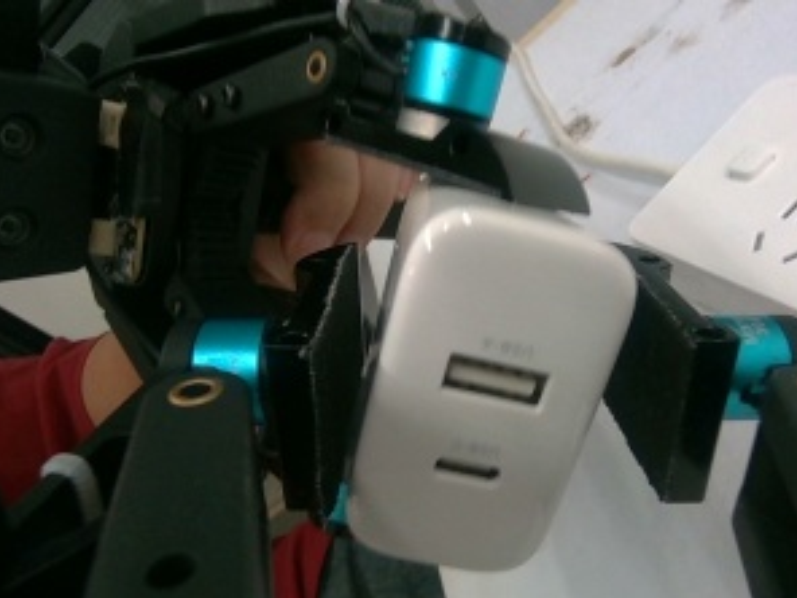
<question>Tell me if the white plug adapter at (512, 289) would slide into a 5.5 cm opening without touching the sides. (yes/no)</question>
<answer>yes</answer>
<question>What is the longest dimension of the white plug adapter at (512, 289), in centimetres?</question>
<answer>6.1 cm</answer>
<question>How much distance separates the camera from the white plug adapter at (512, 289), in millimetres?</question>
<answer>82 mm</answer>
